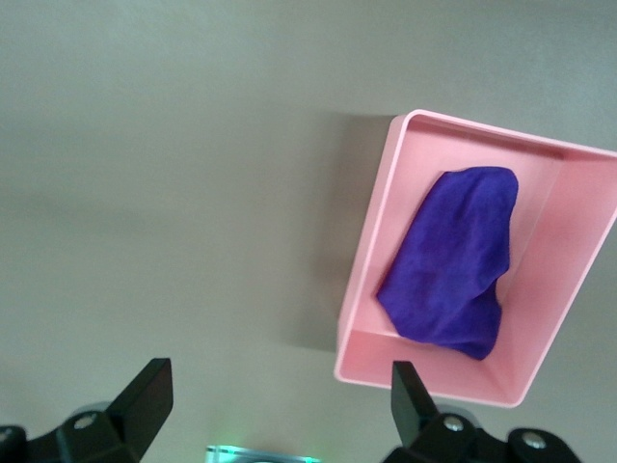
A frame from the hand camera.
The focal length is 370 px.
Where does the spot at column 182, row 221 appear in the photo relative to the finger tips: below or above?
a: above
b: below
a: above
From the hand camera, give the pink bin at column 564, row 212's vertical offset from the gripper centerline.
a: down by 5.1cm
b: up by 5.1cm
b: up by 5.1cm
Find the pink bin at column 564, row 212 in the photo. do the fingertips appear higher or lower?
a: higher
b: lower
b: lower
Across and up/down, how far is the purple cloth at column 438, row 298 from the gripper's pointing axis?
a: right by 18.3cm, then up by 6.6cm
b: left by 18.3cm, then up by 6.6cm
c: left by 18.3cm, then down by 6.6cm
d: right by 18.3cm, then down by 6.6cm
d: right by 18.3cm, then down by 6.6cm
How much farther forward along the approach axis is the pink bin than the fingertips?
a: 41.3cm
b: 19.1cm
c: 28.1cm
c: 28.1cm
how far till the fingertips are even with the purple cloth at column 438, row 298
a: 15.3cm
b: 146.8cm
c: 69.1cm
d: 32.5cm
d: 32.5cm
